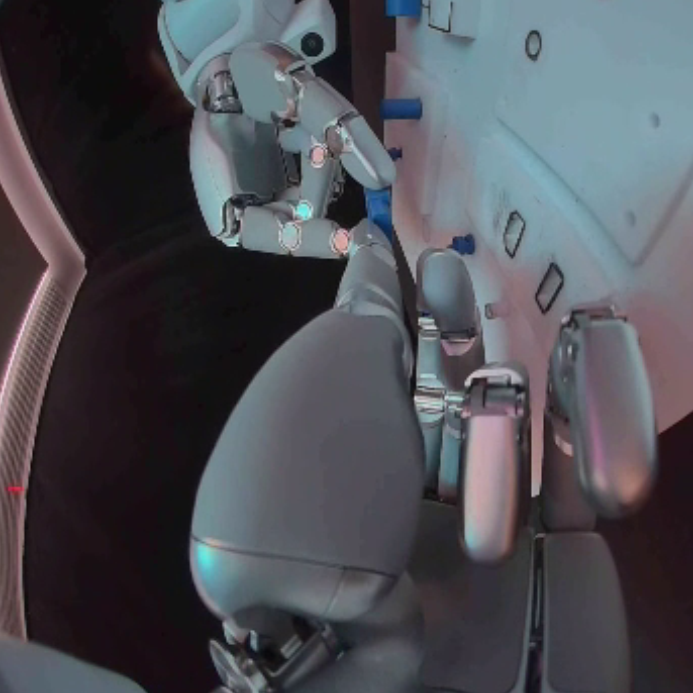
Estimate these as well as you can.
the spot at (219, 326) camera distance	79.1 cm.
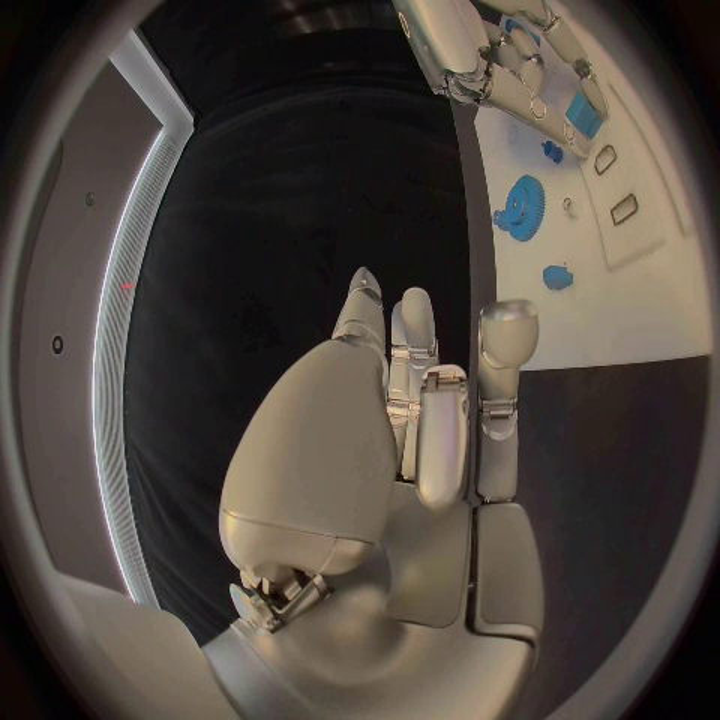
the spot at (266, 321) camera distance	59.8 cm.
